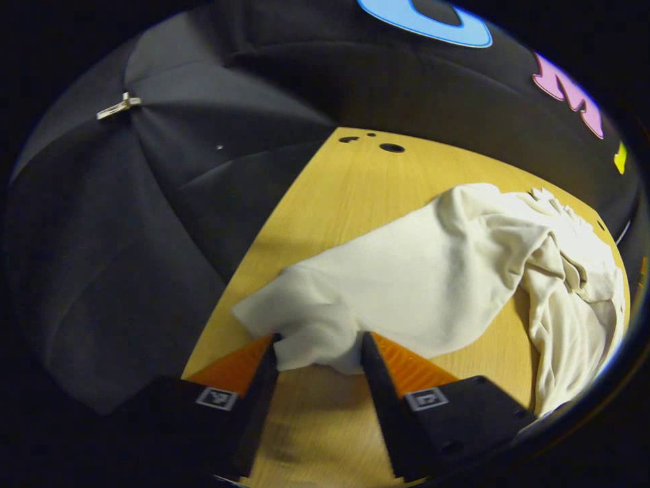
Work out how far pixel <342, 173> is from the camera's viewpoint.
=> about 336 mm
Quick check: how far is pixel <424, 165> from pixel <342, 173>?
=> about 163 mm
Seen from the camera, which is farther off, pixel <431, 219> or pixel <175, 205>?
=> pixel <175, 205>
